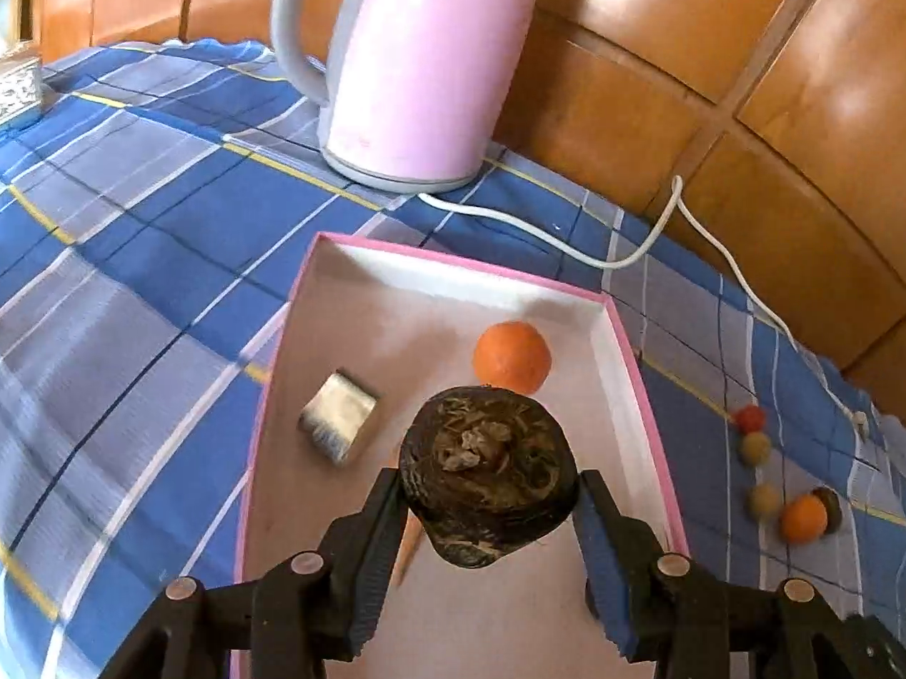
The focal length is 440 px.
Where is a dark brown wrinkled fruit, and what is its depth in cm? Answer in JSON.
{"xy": [489, 484], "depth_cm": 9.9}
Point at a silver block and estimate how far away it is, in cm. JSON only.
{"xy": [340, 418], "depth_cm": 16.0}
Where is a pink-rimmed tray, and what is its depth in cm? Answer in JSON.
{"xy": [587, 365], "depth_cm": 26.7}
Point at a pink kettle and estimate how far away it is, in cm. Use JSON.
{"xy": [414, 31], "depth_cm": 22.0}
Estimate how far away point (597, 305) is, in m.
0.270
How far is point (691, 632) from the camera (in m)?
0.054
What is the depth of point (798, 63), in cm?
27.2
